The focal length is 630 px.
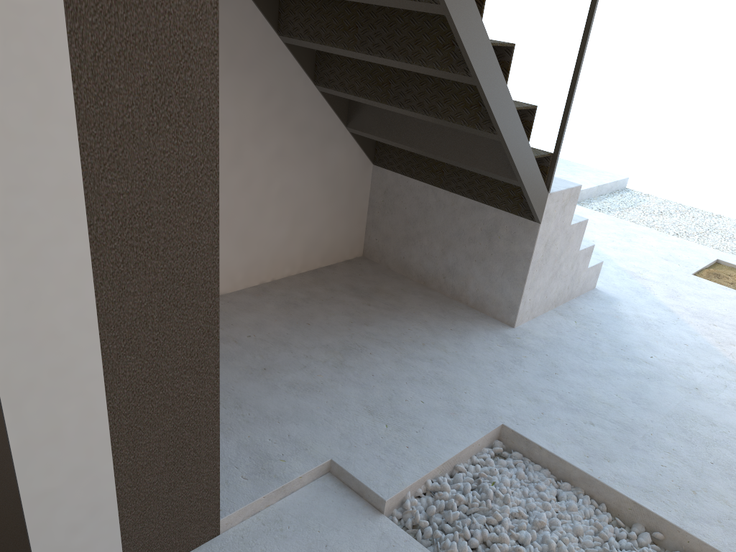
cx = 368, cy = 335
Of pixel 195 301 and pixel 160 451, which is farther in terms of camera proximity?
pixel 160 451

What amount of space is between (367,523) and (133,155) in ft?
4.50

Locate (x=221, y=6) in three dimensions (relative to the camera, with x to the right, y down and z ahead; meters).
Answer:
(-0.62, -1.39, 2.68)

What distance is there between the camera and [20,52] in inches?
42.2

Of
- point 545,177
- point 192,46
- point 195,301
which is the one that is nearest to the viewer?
point 192,46

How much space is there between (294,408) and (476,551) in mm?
885

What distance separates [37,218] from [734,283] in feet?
14.4

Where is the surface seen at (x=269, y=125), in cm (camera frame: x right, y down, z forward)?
(-48, -103, 311)

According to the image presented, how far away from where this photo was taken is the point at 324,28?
2.70 m

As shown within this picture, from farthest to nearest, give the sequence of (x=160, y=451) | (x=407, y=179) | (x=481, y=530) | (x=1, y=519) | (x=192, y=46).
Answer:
(x=407, y=179), (x=481, y=530), (x=160, y=451), (x=192, y=46), (x=1, y=519)

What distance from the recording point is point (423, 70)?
2443 mm

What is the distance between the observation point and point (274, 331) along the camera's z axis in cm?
305

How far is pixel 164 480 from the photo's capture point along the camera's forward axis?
1729 millimetres

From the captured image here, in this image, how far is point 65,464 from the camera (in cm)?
148

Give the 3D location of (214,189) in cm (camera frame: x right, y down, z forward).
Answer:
(-35, -34, 146)

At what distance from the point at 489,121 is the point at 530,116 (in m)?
0.27

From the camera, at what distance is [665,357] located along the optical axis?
10.7 ft

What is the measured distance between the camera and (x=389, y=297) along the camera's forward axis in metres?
3.52

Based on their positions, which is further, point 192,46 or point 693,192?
point 693,192

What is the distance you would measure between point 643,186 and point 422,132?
797 cm

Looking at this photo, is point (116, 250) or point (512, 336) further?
point (512, 336)

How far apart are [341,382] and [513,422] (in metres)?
0.74

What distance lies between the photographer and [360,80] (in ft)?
9.70
